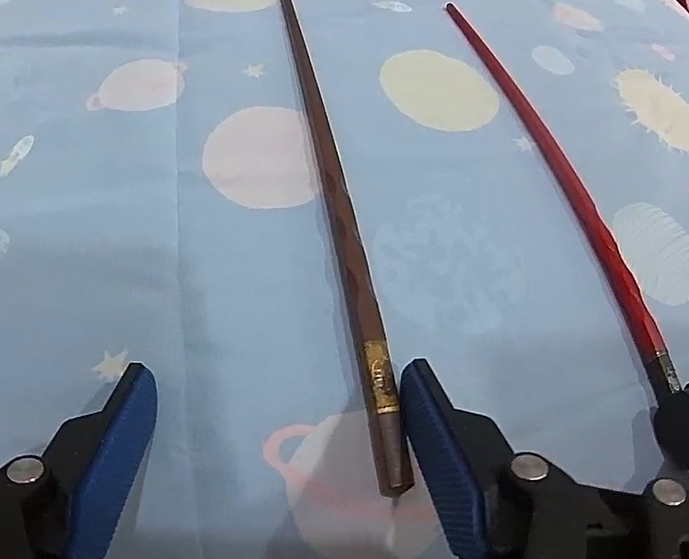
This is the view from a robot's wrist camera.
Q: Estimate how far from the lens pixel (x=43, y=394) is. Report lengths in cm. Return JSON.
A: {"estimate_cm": 11.4}
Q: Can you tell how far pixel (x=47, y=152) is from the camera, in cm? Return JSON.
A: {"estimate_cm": 15.6}
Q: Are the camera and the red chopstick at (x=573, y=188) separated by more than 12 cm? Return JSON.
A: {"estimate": true}
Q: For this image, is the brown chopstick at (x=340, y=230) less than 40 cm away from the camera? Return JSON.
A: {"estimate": true}
